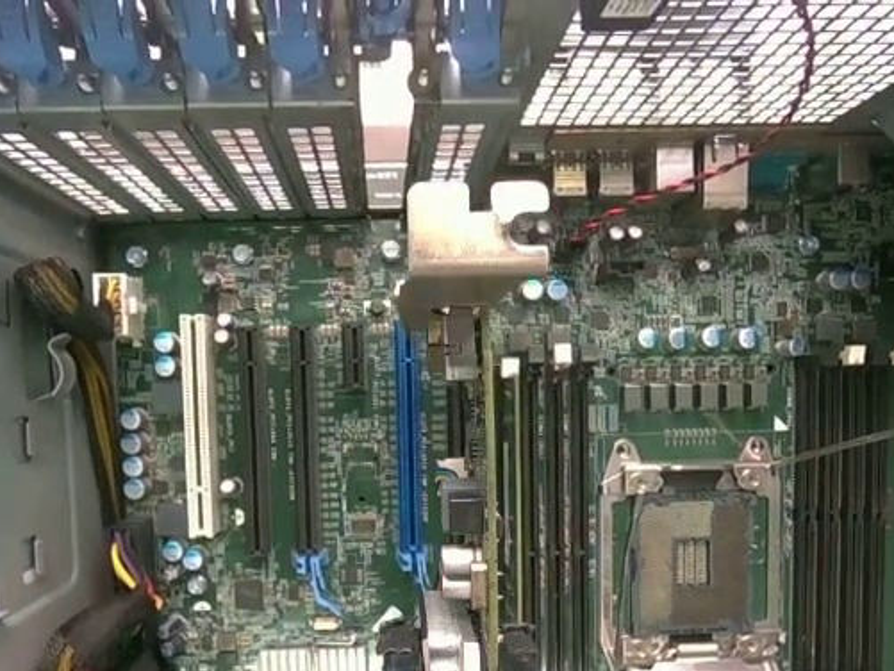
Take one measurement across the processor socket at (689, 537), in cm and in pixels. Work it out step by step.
Real size ≈ 8.0 cm
Edge pixels: (688, 463), (691, 658)
Size in the image = √((691 − 688)² + (658 − 463)²) = 195 px
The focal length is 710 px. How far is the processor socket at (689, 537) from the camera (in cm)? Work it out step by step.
Distance from the camera = focal length × real size / size in the image = 710 × 8.0 / 195 = 29.1 cm
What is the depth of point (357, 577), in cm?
28.5
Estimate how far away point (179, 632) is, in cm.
28.1
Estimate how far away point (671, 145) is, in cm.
25.4
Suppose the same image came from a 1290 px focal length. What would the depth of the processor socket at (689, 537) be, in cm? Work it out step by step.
Distance from the camera = focal length × real size / size in the image = 1290 × 8.0 / 195 = 52.9 cm
